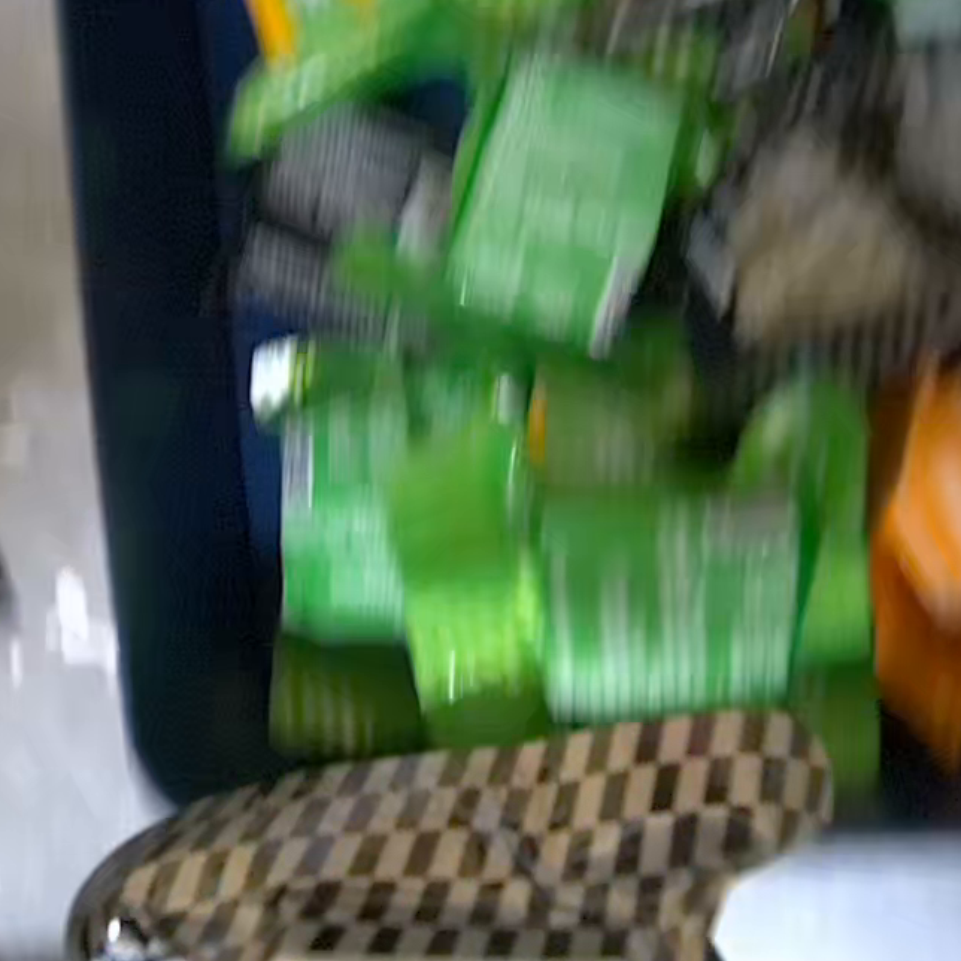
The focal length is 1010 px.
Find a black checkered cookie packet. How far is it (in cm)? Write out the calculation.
Pixel: (578, 845)
Edge pixels: (71, 941), (794, 845)
Size in pixels = √((794 - 71)² + (941 - 845)²) = 729 px
Physical size ≈ 6.4 cm
Distance = focal length × physical size / size in pixels = 1010 × 6.4 / 729 = 8.9 cm
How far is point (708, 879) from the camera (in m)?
0.077
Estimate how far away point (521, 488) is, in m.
0.179
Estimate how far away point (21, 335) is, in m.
0.248
